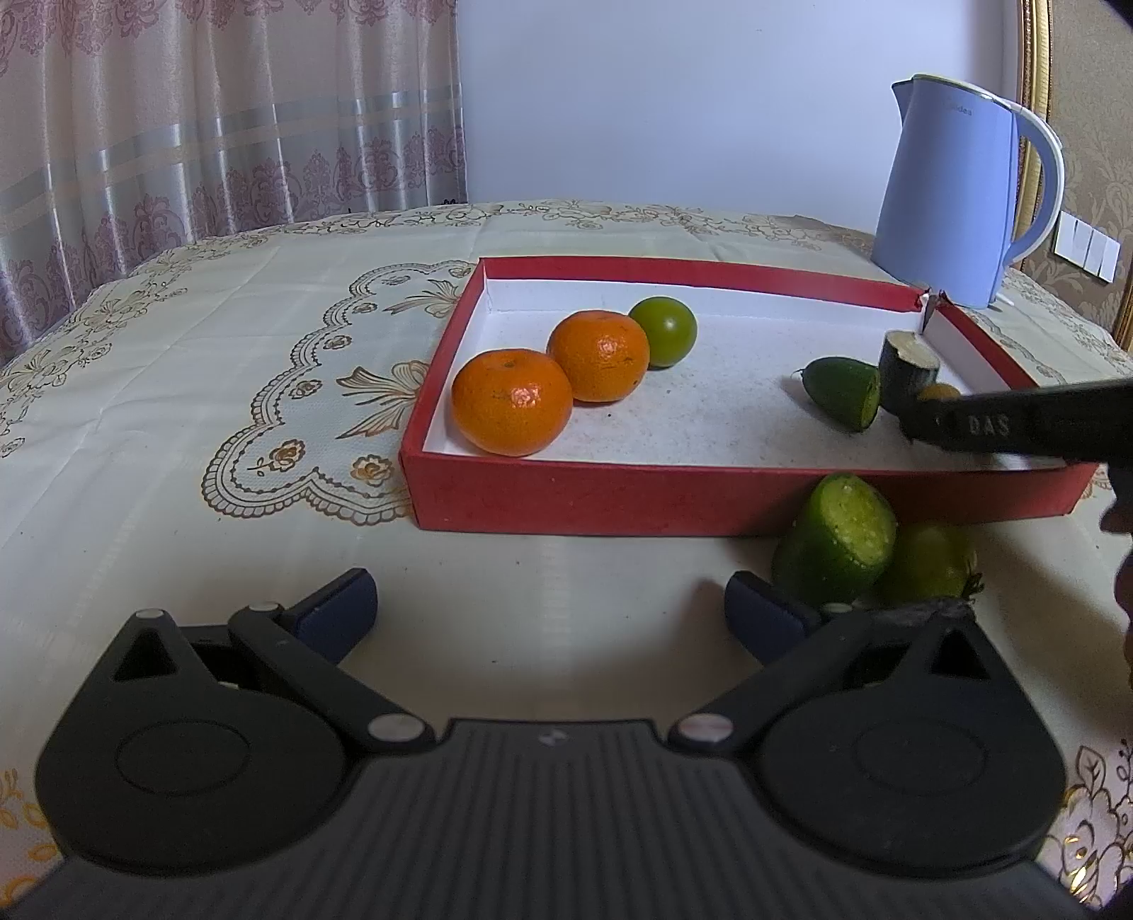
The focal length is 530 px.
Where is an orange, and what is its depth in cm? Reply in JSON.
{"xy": [513, 400], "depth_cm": 18.6}
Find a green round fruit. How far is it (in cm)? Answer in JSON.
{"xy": [666, 320], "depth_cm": 23.9}
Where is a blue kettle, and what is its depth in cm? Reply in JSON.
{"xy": [946, 225], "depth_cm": 37.2}
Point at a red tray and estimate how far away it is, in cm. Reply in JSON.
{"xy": [717, 445], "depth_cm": 21.0}
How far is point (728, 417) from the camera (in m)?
0.225
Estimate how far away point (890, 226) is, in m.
0.427
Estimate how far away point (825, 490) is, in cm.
13.9
